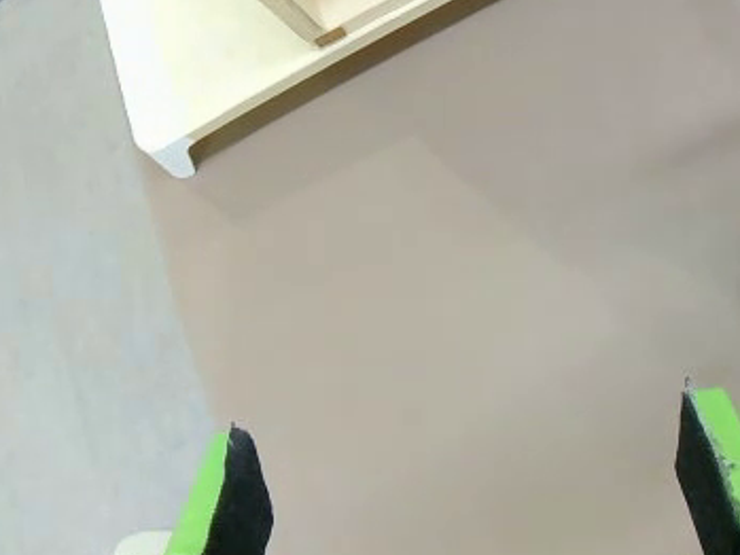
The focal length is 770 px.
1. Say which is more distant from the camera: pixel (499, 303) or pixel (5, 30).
pixel (5, 30)
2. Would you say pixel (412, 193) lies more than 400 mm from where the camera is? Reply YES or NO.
YES
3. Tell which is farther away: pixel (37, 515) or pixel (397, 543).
pixel (37, 515)
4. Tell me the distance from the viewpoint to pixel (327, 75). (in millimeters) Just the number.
551
